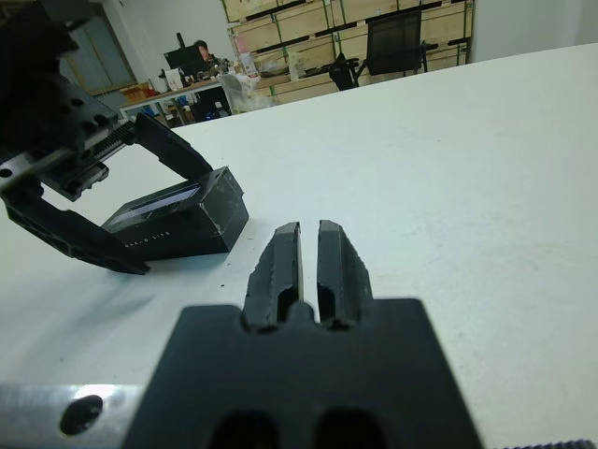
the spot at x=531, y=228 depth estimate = 164mm
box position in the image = x=177, y=229
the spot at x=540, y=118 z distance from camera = 282mm
